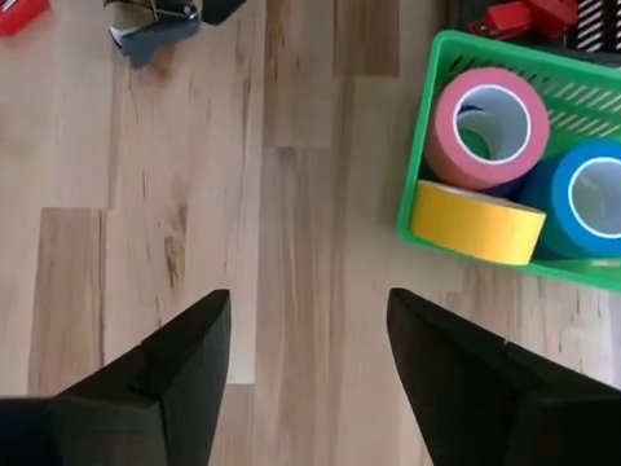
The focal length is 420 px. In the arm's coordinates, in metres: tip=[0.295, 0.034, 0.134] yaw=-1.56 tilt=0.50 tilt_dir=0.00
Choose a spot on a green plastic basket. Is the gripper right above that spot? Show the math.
Green plastic basket: pixel (617, 99)
Where the gripper would land: (290, 299)
Offset right in the image ≈ 0.176 m
Offset up in the image ≈ 0.109 m
Image right, in the arm's axes = (cos(yaw), sin(yaw)) = (cos(-1.56), sin(-1.56)) = (0.011, -1.000)
Image up, in the arm's axes = (-sin(yaw), cos(yaw)) = (1.000, 0.011)
Move = offset right * image right + offset up * image up = 0.176 * (0.011, -1.000) + 0.109 * (1.000, 0.011) = (0.111, -0.175) m
Target = tip + move = (0.295, 0.034) + (0.111, -0.175) = (0.406, -0.141) m
Distance to move = sqrt(0.111^2 + (-0.175)^2) = 0.207 m
Lined up (within 0.02 m)? 0.207 >= 0.02, so no
